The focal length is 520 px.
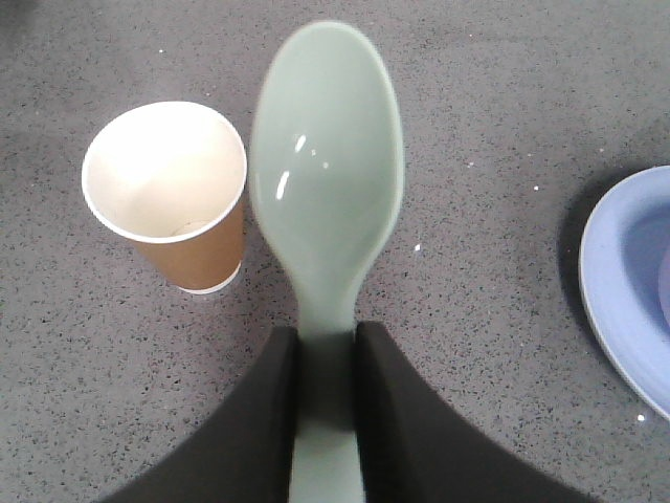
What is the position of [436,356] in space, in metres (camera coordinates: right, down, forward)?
(0.078, 0.090, 0.368)

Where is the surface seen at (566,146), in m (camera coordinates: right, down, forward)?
(0.212, -0.073, 0.461)

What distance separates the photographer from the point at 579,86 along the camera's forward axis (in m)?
0.493

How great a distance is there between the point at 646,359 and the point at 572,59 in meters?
0.293

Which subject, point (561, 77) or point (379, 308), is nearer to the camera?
point (379, 308)

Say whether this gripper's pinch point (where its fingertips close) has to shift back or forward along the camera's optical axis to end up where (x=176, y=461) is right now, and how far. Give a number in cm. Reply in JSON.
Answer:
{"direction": "back", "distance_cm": 5.2}

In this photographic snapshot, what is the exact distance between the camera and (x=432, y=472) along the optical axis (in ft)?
0.212

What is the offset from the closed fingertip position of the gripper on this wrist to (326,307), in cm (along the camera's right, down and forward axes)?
(0.0, -1.2, 0.0)

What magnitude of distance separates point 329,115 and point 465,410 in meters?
0.275

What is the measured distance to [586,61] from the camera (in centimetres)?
50.9

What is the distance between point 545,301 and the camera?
394 mm

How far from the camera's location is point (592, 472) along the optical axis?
343 mm

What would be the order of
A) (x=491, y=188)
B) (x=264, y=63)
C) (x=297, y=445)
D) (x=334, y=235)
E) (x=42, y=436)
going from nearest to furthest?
(x=297, y=445) < (x=334, y=235) < (x=42, y=436) < (x=491, y=188) < (x=264, y=63)

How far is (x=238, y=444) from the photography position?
2.84 inches

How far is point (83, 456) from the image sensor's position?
0.328 m

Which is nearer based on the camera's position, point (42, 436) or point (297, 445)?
point (297, 445)

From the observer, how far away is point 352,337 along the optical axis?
114 millimetres

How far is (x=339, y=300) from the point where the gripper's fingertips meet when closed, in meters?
0.014

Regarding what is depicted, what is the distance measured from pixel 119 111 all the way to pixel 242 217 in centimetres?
20.6

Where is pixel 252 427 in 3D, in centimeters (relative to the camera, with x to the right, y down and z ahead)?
(-1.1, 2.9, 7.7)

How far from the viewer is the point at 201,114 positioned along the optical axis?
299 millimetres

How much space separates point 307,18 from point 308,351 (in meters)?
0.459

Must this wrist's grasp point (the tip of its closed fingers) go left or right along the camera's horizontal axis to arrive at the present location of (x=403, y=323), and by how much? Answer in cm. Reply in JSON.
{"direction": "right", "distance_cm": 5.7}

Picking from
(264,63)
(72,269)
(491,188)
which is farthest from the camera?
(264,63)

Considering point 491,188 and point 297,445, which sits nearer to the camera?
point 297,445

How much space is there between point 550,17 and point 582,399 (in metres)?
0.377

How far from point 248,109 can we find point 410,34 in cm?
18.2
